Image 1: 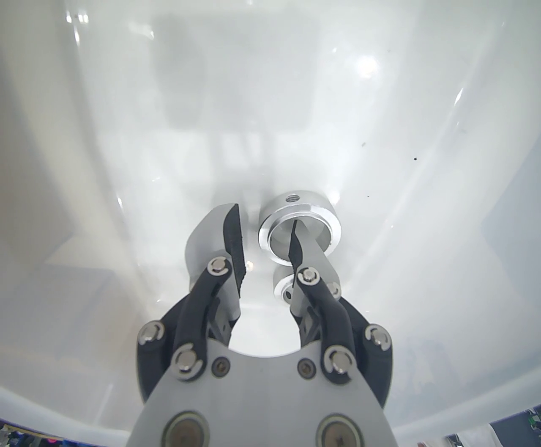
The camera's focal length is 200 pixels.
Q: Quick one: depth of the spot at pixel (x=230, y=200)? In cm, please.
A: It's about 12.0 cm away.
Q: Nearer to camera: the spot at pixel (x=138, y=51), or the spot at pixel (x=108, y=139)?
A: Should be the spot at pixel (x=138, y=51).
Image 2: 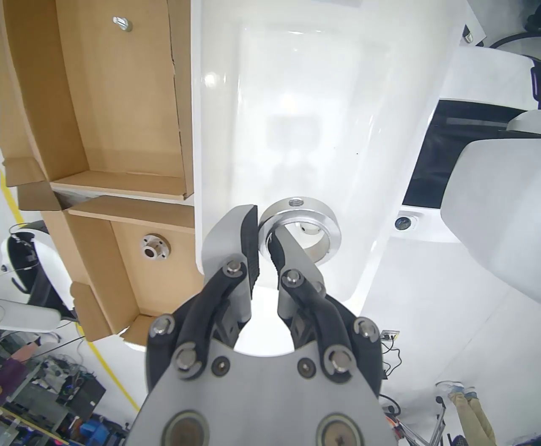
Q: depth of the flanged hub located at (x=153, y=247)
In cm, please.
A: 35.5 cm or so.
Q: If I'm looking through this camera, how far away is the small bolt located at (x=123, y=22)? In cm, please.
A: Roughly 21.3 cm from the viewpoint.
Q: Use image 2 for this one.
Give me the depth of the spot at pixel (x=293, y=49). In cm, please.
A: The camera is 21.9 cm from the spot at pixel (x=293, y=49).
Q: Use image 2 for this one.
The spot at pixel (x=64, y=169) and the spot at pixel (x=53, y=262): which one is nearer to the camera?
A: Closer: the spot at pixel (x=64, y=169)
